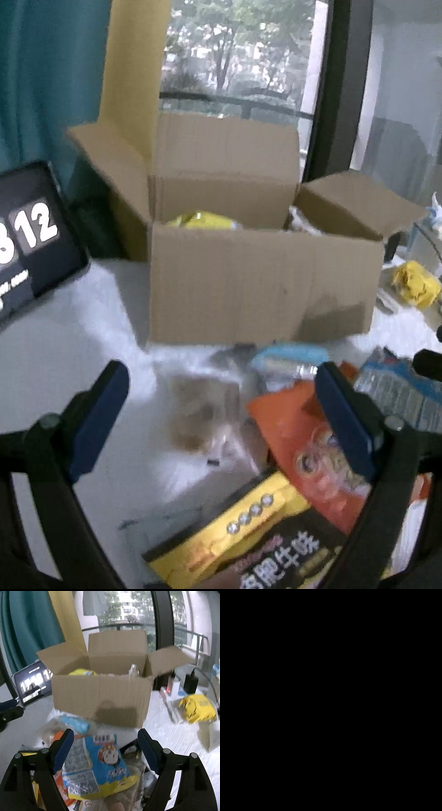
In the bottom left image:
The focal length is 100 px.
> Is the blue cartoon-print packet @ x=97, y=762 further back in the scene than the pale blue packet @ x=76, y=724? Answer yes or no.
no
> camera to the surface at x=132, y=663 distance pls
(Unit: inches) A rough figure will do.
16 in
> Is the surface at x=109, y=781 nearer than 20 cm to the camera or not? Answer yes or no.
yes
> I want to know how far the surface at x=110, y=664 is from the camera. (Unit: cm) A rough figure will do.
43 cm
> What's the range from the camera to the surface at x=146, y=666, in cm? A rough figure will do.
37 cm
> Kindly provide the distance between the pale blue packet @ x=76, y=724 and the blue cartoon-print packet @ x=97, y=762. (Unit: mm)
101 mm
